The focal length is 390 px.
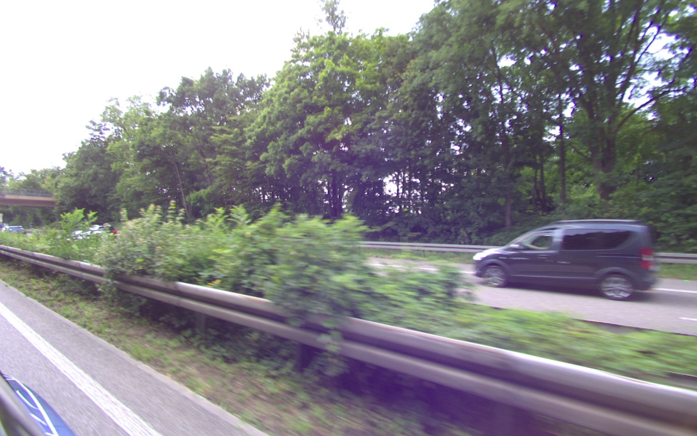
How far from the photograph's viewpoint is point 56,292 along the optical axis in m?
8.70

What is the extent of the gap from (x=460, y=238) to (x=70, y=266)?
17.8 metres

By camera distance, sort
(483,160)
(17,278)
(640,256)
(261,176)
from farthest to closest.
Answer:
(261,176)
(483,160)
(17,278)
(640,256)

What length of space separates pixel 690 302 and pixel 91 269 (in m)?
12.1

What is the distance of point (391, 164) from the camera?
22.9m

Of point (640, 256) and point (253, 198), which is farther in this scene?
point (253, 198)

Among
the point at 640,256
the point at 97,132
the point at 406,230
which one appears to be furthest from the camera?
the point at 97,132

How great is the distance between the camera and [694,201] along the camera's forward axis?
14.7 m

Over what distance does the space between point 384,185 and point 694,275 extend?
1851cm

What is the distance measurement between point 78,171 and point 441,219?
2407 inches

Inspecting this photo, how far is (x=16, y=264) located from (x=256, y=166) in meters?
17.4

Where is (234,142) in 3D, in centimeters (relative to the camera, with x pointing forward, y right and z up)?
(3109, -907, 584)

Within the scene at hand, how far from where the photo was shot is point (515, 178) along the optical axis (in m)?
20.9

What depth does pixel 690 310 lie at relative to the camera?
25.8 feet

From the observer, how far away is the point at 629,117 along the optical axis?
16.2m

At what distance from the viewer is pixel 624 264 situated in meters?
8.69

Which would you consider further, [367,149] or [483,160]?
[367,149]

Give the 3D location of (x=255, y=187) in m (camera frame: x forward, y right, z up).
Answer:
(30.81, -7.31, 2.31)

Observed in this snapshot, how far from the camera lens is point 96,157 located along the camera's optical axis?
57.5 m

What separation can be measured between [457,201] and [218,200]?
79.9 feet

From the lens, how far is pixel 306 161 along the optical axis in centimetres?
2430

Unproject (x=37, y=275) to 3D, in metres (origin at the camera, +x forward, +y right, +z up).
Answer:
(11.00, -8.71, -1.58)

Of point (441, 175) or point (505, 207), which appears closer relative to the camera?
point (505, 207)
